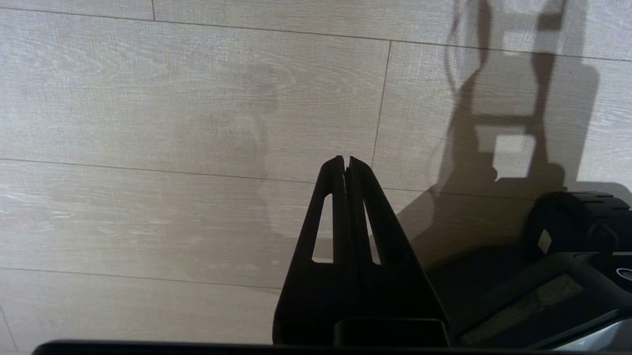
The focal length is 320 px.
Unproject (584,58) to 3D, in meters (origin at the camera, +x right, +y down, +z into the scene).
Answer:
(0.329, -0.149, 0.392)

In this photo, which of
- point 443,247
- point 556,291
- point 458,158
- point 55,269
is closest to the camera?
point 556,291

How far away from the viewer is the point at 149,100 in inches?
16.67

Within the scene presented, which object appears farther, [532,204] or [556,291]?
[532,204]

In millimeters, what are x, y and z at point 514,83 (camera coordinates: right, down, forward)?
(251, -124, 405)

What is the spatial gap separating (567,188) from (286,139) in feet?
1.343

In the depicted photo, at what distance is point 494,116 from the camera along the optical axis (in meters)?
0.422

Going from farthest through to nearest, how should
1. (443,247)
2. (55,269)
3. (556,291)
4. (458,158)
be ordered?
(55,269) > (443,247) > (458,158) > (556,291)

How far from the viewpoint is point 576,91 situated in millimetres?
407

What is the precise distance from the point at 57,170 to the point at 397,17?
1.704ft

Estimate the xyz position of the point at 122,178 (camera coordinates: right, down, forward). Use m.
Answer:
(-0.286, -0.002, 0.469)

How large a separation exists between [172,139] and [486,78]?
0.423 meters

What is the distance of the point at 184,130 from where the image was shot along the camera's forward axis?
1.438ft

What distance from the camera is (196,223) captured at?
49.4cm

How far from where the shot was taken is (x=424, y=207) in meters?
0.476

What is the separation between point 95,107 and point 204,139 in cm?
15.0

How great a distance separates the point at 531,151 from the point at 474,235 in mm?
145

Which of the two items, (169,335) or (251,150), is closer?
(251,150)

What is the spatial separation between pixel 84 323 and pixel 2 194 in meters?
0.268

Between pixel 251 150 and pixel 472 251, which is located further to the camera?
pixel 472 251

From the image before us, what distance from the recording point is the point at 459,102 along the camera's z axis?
0.416 meters

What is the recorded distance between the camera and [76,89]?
420 mm

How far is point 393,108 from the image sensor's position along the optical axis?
1.380ft
